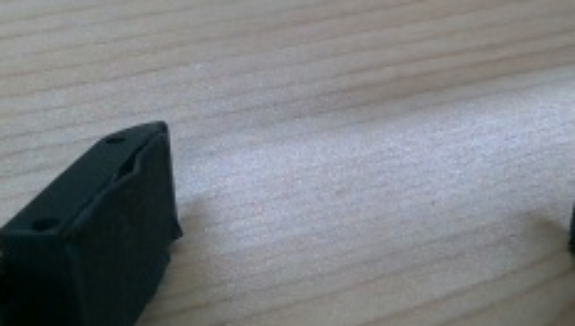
> Please identify which of the spot at pixel [95, 193] and the spot at pixel [309, 142] is nearest the camera.
the spot at pixel [95, 193]
> How much distance lies between the spot at pixel [225, 248] and the spot at pixel [164, 8], point to point?
~2.5in
> Not the pixel distance, the real one: how far is the spot at pixel [95, 193] from the spot at pixel [418, 82]?
~3.0in
> Say the depth of the spot at pixel [164, 8].
~5.1in
> From where this photo was taken, how far away is the spot at pixel [299, 85]?
~4.7in
> What's the z-distance of the spot at pixel [85, 228] from the camera?
~2.6in
> Checking: how far is the spot at pixel [418, 82] from my camera right now?
~4.7in
